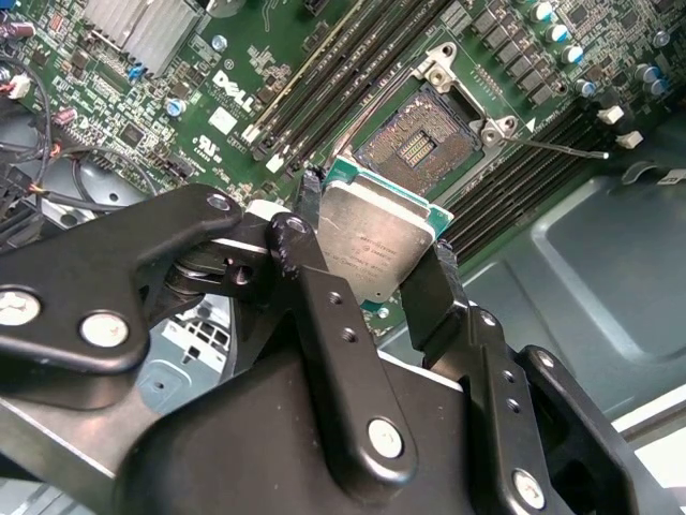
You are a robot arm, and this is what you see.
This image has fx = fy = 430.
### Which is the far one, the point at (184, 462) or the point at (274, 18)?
the point at (274, 18)

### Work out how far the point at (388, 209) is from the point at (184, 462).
10.4 centimetres

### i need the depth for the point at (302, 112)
24.4 centimetres

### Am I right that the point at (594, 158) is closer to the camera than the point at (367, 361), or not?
nope

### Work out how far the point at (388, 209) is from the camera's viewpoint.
14.2 centimetres

